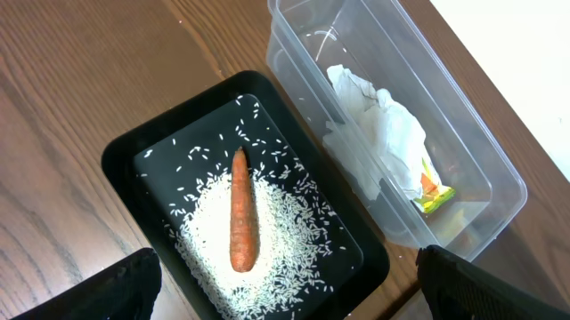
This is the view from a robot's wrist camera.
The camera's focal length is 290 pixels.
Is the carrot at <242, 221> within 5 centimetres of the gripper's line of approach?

No.

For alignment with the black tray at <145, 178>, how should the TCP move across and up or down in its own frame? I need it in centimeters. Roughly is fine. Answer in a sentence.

It's 15 centimetres left and 8 centimetres down.

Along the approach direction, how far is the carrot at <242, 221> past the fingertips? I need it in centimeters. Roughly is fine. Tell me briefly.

16 centimetres ahead.

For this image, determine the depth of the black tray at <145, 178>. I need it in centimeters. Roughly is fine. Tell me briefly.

Roughly 30 centimetres from the viewpoint.

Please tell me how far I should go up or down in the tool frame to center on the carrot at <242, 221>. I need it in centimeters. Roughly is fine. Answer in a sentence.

Move 11 centimetres down.

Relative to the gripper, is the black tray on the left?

Yes.

